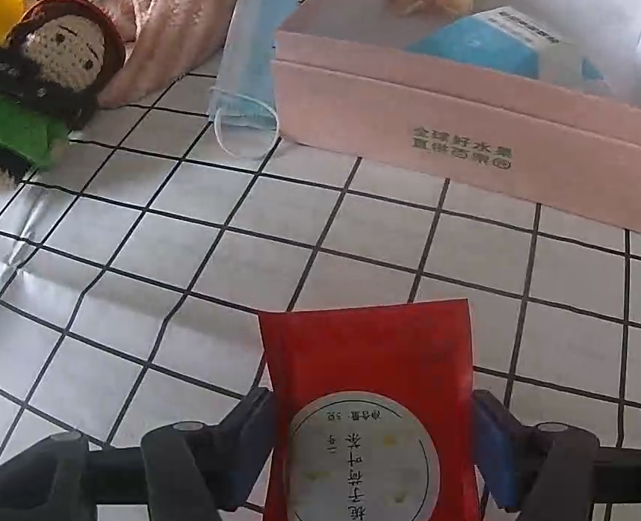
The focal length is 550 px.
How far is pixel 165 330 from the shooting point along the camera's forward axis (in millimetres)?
223

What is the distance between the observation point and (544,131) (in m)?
0.211

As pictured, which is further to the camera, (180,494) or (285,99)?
(285,99)

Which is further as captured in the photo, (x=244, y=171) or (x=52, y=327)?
(x=244, y=171)

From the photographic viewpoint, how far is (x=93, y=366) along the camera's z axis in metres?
0.217

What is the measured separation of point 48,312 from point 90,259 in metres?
0.033

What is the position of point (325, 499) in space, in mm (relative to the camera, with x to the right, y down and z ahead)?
(0, 54, 118)

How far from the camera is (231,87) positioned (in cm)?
30.3

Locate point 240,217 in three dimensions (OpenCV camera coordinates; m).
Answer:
(-0.037, -0.020, 0.256)

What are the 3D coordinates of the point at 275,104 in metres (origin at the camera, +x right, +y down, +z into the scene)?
(-0.024, -0.079, 0.276)

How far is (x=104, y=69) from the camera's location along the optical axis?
31.2 cm

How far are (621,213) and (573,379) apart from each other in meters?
0.083

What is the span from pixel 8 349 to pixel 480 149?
0.759 feet

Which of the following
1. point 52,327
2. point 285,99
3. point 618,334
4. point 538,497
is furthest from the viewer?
point 285,99

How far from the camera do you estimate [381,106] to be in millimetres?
241

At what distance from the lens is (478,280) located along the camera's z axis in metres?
0.216

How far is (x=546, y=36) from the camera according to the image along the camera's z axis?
250mm

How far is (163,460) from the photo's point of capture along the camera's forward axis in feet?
0.269

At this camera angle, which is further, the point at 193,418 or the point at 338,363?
the point at 193,418

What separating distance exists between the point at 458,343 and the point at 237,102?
0.711ft

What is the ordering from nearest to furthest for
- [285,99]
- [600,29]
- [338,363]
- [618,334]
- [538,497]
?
[538,497] → [338,363] → [618,334] → [285,99] → [600,29]

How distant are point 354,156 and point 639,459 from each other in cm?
21.4

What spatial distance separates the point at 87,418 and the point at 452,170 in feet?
0.622
